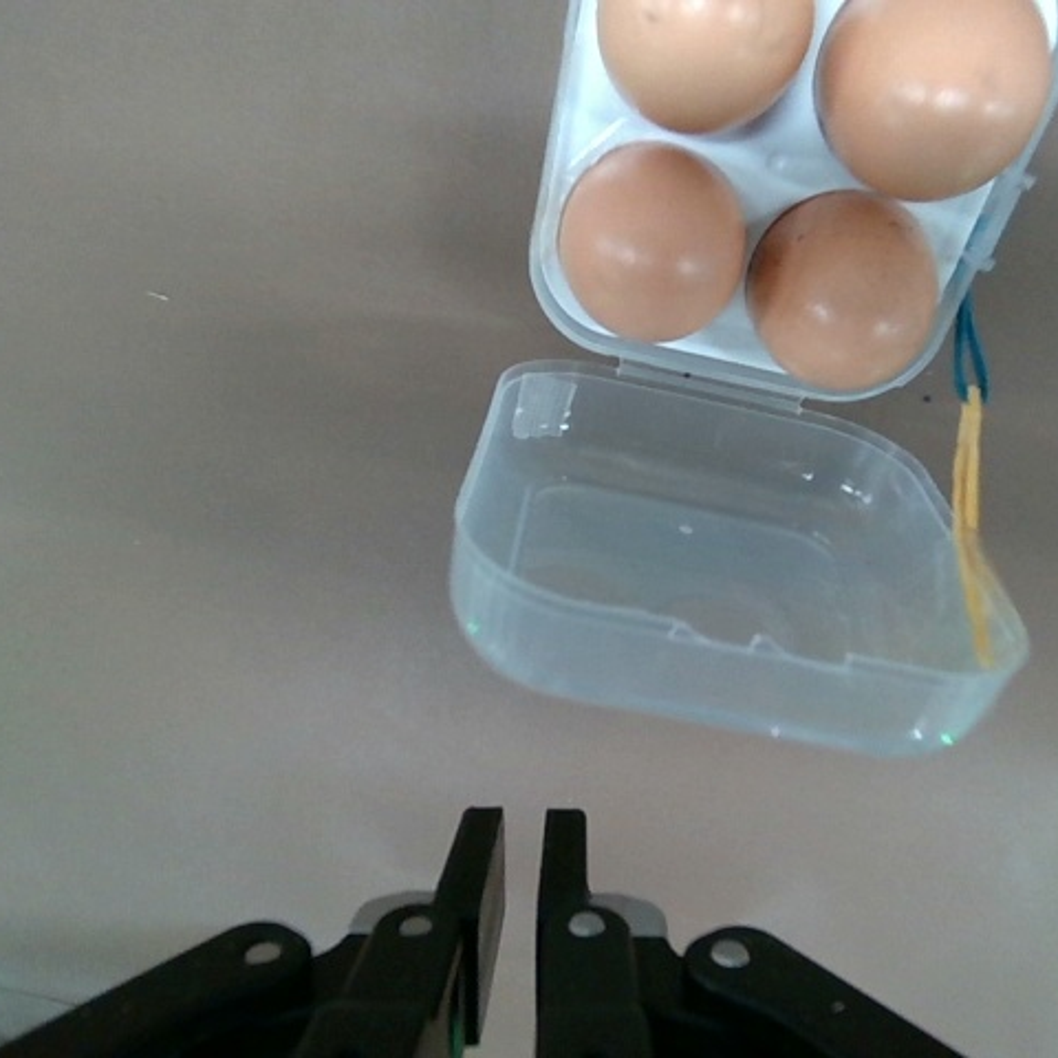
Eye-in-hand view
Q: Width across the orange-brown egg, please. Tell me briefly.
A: I'd put it at 43 mm.
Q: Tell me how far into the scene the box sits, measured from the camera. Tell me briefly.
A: 168 mm.
